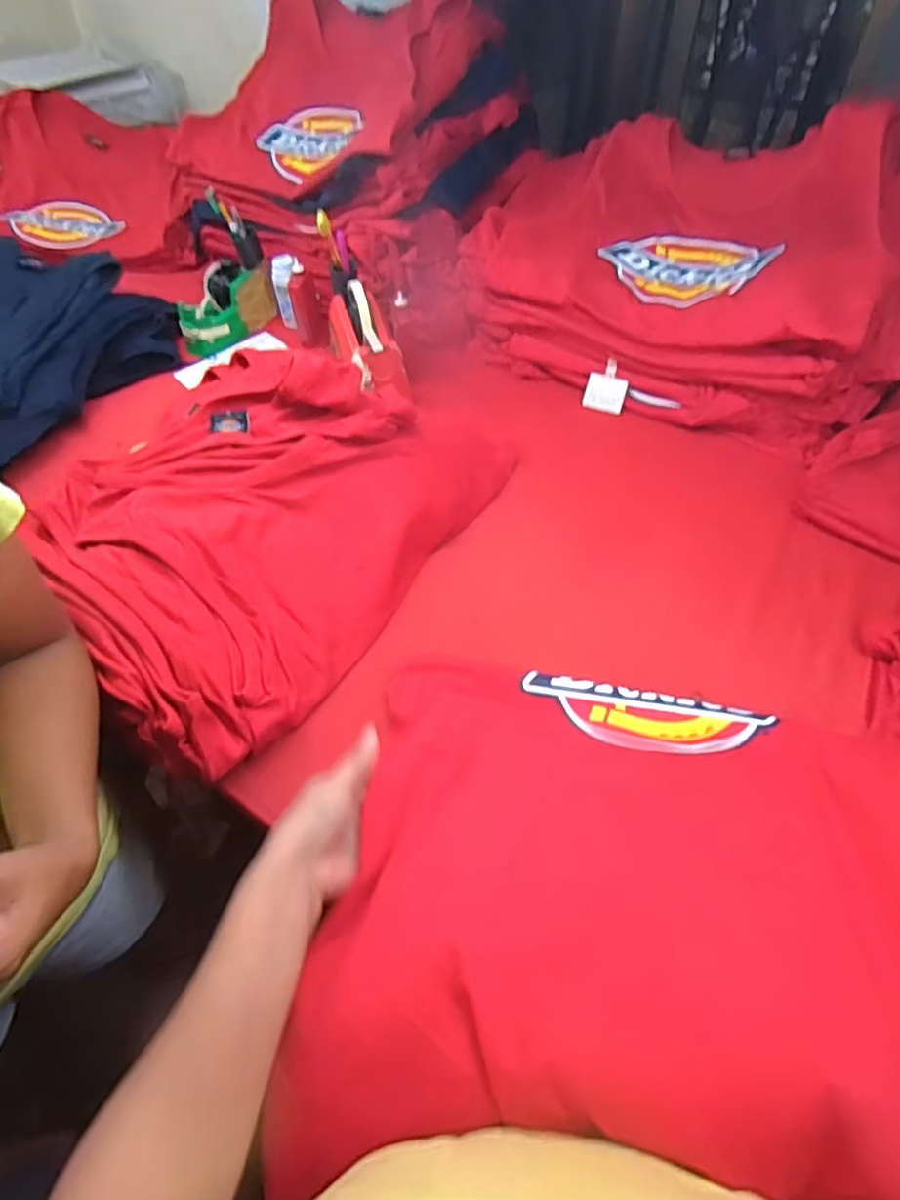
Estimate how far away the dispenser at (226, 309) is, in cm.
98.7
